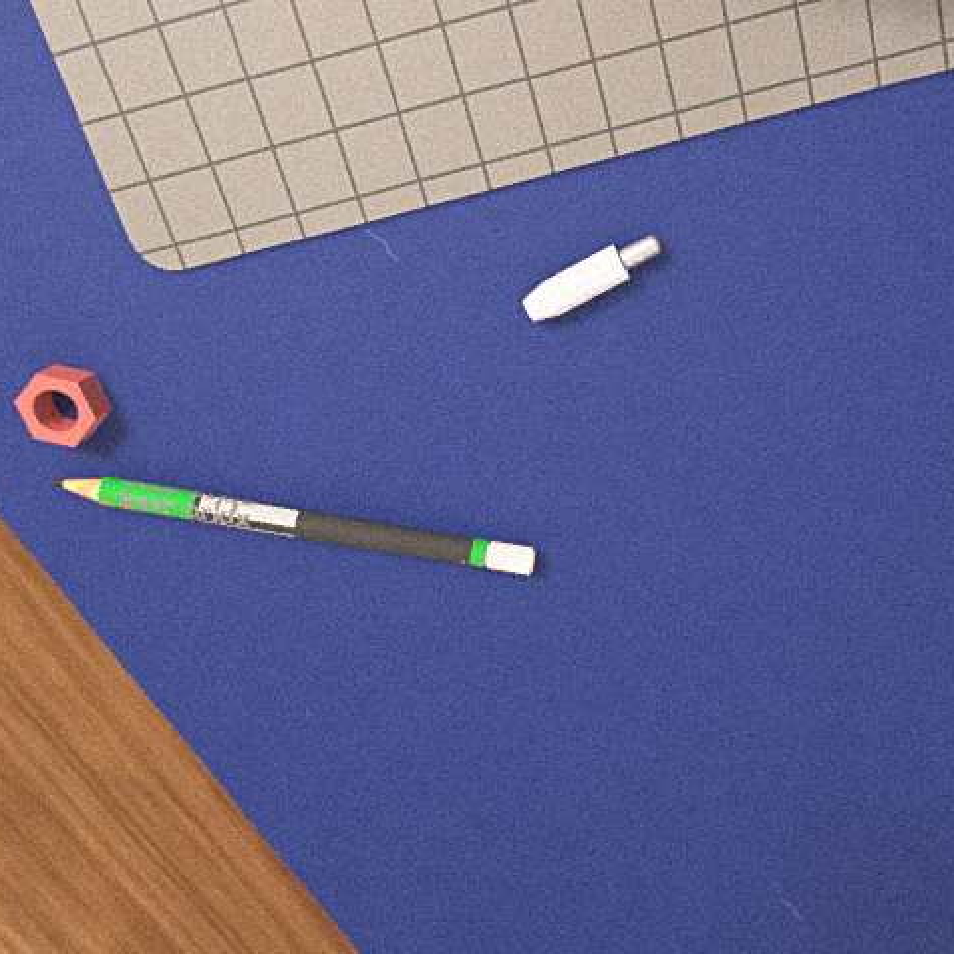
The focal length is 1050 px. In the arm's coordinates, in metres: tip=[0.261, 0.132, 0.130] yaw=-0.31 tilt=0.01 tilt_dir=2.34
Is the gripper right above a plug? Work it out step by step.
Plug: at (589, 279)
Spot straight below the gripper: (588, 304)
Offset right in the image ≈ 0.000 m
Offset up in the image ≈ 0.009 m
Image right, in the arm's axes = (cos(yaw), sin(yaw)) = (cos(-0.31), sin(-0.31)) = (0.952, -0.305)
Image up, in the arm's axes = (-sin(yaw), cos(yaw)) = (0.305, 0.952)
Move = offset right × image right + offset up × image up = 0.000 × (0.952, -0.305) + 0.009 × (0.305, 0.952) = (0.003, 0.009) m
Target = tip + move = (0.261, 0.132) + (0.003, 0.009) = (0.264, 0.141) m
Distance to move = √(0.003² + 0.009²) = 0.009 m
Lined up (within 0.02 m)? 0.009 < 0.02, so yes
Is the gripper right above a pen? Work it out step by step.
Pen: at (303, 523)
Spot straight below the gripper: (588, 304)
Offset right in the image ≈ -0.083 m
Offset up in the image ≈ -0.063 m
Image right, in the arm's axes = (cos(yaw), sin(yaw)) = (cos(-0.31), sin(-0.31)) = (0.952, -0.305)
Image up, in the arm's axes = (-sin(yaw), cos(yaw)) = (0.305, 0.952)
Move = offset right × image right + offset up × image up = -0.083 × (0.952, -0.305) + (-0.063) × (0.305, 0.952) = (-0.098, -0.035) m
Target = tip + move = (0.261, 0.132) + (-0.098, -0.035) = (0.163, 0.097) m
Distance to move = √((-0.098)² + (-0.035)²) = 0.104 m
Lined up (within 0.02 m)? 0.104 ≥ 0.02, so no
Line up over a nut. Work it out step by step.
Nut: at (48, 416)
Spot straight below the gripper: (588, 304)
Offset right in the image ≈ -0.152 m
Offset up in the image ≈ -0.032 m
Image right, in the arm's axes = (cos(yaw), sin(yaw)) = (cos(-0.31), sin(-0.31)) = (0.952, -0.305)
Image up, in the arm's axes = (-sin(yaw), cos(yaw)) = (0.305, 0.952)
Move = offset right × image right + offset up × image up = -0.152 × (0.952, -0.305) + (-0.032) × (0.305, 0.952) = (-0.154, 0.016) m
Target = tip + move = (0.261, 0.132) + (-0.154, 0.016) = (0.107, 0.148) m
Distance to move = √((-0.154)² + 0.016²) = 0.155 m
Lined up before moving (within 0.02 m)? 0.155 ≥ 0.02, so no
